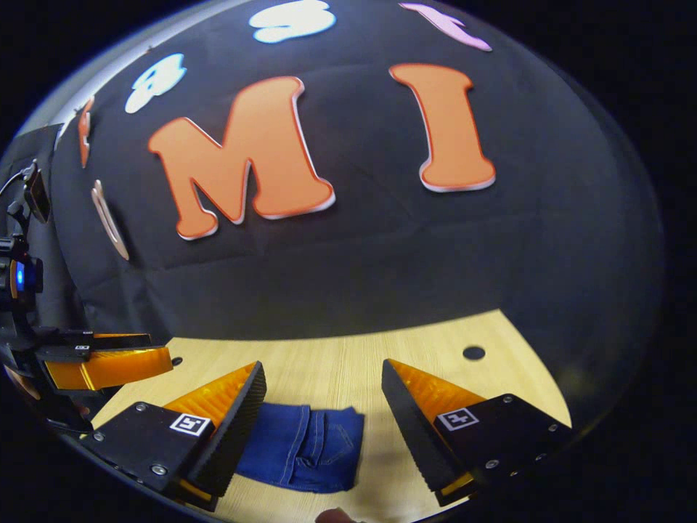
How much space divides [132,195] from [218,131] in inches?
12.22

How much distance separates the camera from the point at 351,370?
490mm

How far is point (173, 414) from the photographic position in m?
0.054

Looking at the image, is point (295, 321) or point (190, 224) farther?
point (295, 321)

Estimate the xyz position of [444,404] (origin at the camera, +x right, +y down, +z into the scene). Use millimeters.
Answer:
(50, 76, 85)

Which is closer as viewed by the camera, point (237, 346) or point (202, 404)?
point (202, 404)

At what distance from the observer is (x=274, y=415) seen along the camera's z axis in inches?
13.99

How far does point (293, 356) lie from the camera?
567mm

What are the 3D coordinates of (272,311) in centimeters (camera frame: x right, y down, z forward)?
(-19.2, 14.5, 56.1)

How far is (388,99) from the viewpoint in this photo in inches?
12.85

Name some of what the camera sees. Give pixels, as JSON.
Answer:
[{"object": "jeans", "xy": [304, 447]}]

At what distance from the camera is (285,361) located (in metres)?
0.547

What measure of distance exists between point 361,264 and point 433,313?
269 millimetres

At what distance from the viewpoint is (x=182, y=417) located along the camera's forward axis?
5.5 centimetres

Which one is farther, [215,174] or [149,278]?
[149,278]

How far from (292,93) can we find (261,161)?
0.165m

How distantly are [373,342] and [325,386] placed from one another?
19.1cm

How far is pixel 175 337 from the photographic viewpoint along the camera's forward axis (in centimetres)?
66.2
